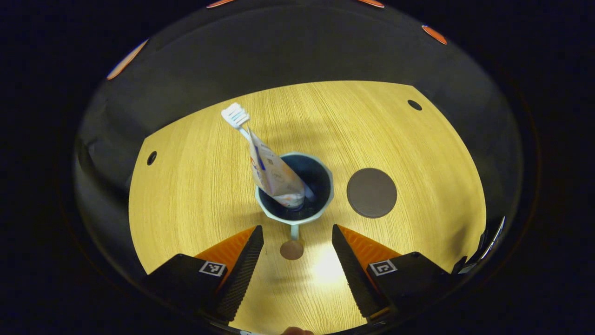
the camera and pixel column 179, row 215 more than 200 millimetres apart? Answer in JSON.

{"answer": true}

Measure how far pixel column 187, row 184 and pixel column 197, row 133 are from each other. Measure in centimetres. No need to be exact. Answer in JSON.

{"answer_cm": 19}

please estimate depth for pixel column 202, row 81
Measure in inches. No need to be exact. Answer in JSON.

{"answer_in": 11}

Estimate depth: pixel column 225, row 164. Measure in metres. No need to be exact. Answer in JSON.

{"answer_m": 0.31}

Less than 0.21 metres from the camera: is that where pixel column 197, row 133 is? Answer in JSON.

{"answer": false}

